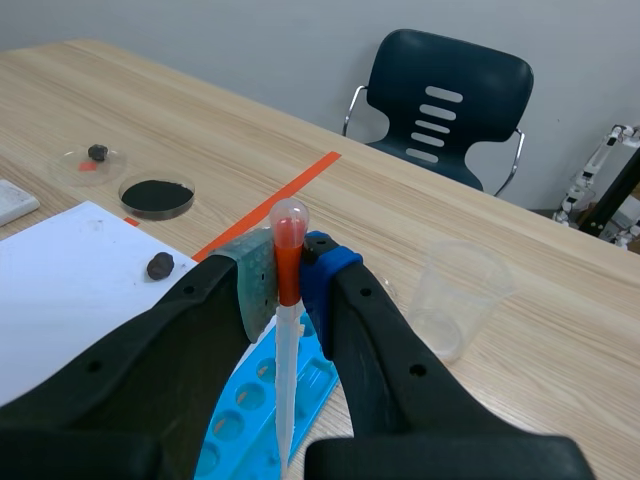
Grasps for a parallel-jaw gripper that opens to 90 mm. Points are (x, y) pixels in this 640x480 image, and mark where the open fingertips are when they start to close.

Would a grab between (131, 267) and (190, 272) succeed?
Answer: Yes

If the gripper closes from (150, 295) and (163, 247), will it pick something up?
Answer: Yes

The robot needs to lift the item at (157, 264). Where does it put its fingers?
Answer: [[136, 274], [185, 265]]

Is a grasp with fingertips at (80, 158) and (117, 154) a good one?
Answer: Yes

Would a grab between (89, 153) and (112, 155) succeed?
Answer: Yes

